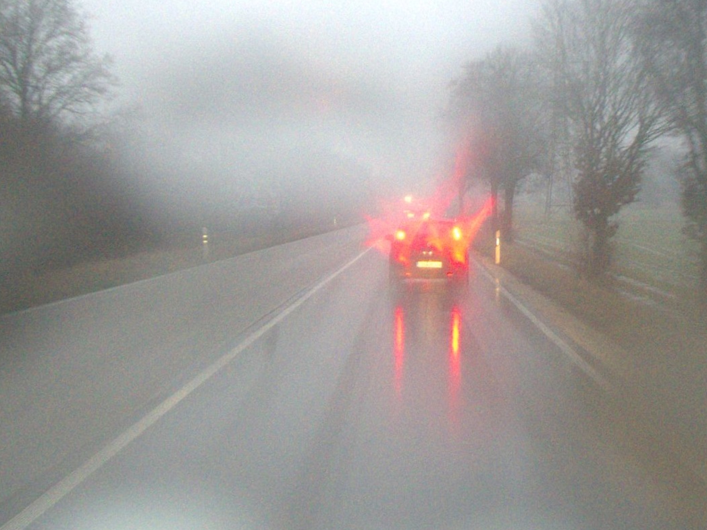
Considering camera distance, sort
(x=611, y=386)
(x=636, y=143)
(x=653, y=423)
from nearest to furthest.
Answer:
(x=653, y=423) → (x=611, y=386) → (x=636, y=143)

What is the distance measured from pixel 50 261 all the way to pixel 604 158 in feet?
55.0

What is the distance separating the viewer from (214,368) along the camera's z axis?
36.0 ft

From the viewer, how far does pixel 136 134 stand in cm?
7238

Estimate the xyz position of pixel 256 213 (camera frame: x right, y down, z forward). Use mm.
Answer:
(-5271, -2712, 59804)

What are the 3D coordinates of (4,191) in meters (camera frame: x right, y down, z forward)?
(-8.58, -1.74, 27.54)

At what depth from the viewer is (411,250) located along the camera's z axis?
21.4 metres

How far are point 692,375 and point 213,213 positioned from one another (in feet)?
83.2

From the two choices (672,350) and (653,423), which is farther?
(672,350)

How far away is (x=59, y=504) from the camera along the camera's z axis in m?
5.97

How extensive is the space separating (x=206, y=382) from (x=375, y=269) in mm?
11480

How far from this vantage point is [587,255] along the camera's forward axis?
116 ft

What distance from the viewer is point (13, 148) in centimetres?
3052

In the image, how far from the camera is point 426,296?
21.4 m

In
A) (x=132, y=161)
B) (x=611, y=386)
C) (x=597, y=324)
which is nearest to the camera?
(x=611, y=386)

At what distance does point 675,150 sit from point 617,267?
11879 mm

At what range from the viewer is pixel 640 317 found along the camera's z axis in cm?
1681

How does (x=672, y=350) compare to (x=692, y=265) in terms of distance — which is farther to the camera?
(x=692, y=265)

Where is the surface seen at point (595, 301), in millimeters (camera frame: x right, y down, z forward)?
(4331, 625, 19298)

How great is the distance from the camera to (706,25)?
19.7 m

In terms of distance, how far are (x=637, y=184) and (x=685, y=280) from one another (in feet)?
38.7

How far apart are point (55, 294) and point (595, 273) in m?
20.2

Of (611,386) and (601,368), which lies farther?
(601,368)
